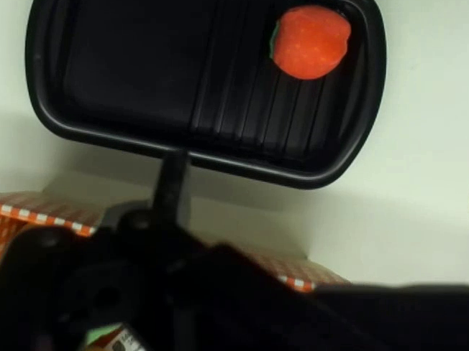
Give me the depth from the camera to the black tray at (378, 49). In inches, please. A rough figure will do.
About 15 inches.

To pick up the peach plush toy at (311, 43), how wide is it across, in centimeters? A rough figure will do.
It measures about 5 centimeters.

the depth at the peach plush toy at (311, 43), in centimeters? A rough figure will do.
Close to 35 centimeters.

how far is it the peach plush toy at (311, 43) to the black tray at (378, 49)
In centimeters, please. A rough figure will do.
They're about 6 centimeters apart.

